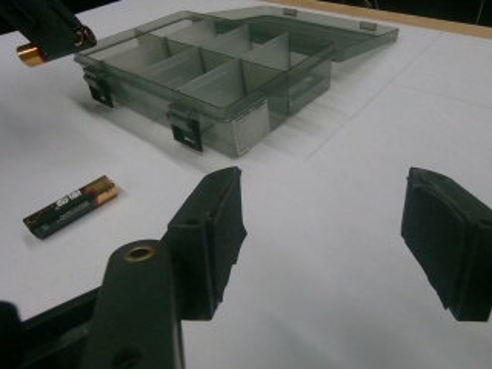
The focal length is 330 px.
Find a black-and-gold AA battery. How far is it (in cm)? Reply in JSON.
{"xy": [89, 196], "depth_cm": 19.8}
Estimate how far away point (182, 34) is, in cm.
31.8
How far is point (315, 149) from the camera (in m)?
0.239
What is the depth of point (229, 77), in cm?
26.0
